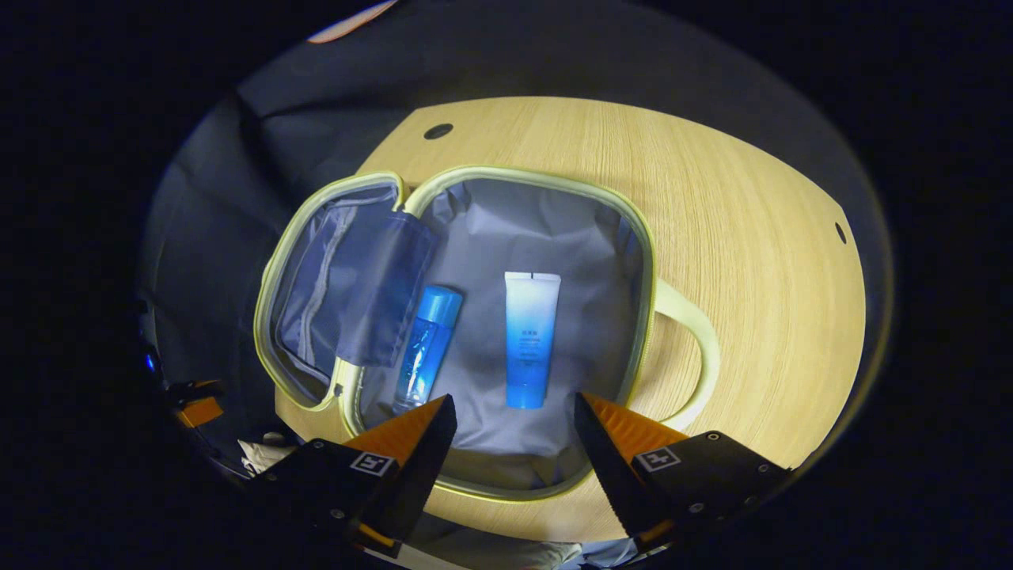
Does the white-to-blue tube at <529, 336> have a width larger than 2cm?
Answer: Yes.
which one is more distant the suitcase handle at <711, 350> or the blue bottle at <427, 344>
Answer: blue bottle
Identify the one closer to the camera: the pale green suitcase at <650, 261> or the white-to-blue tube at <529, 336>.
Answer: pale green suitcase
